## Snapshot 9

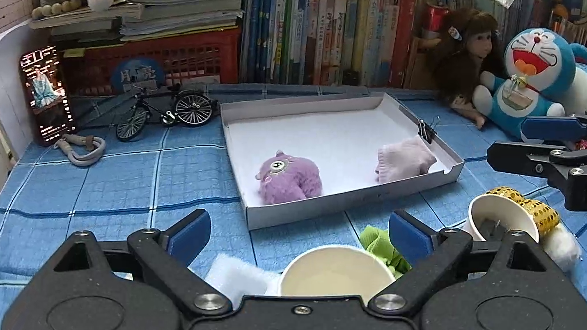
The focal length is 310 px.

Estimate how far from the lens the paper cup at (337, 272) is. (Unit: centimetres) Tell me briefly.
The depth of the paper cup at (337, 272) is 19.6 centimeters.
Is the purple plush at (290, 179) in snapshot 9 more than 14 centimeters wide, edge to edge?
No.
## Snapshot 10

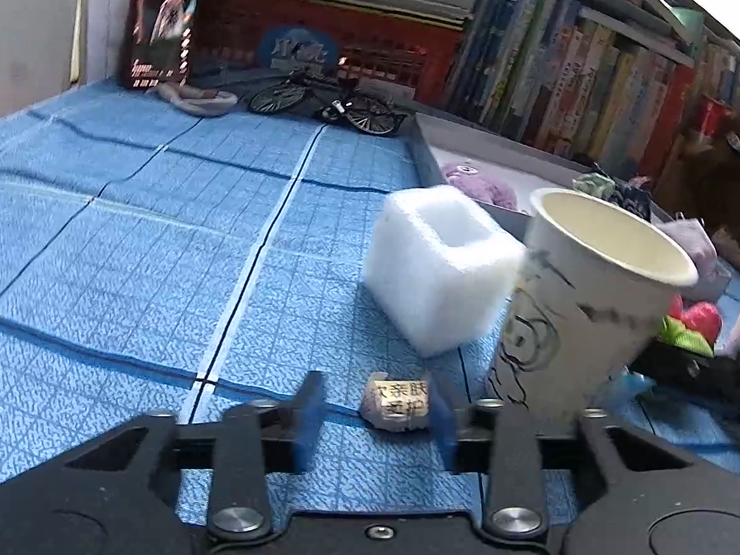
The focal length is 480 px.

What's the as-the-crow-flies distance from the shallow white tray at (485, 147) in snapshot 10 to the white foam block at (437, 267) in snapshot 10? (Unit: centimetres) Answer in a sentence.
The direct distance between the shallow white tray at (485, 147) in snapshot 10 and the white foam block at (437, 267) in snapshot 10 works out to 36.2 centimeters.
